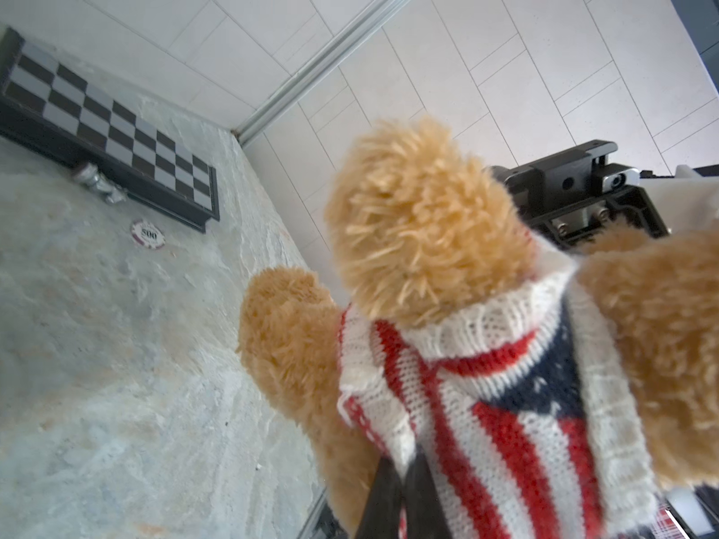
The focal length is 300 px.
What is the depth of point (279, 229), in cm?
73.5
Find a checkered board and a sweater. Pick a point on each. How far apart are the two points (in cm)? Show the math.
Checkered board: at (43, 86), depth ≈ 35.2 cm
Sweater: at (499, 388), depth ≈ 7.4 cm
Difference in the image plane ≈ 50.4 cm
Depth difference = 35.2 − 7.4 = 27.8 cm
Distance = √(difference in the image plane² + depth difference²) = √(50.4² + 27.8²) = 57.6 cm
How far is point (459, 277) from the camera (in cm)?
6.8
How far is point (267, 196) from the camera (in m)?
0.764
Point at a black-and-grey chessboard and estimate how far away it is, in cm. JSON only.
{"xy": [100, 143], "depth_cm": 38.2}
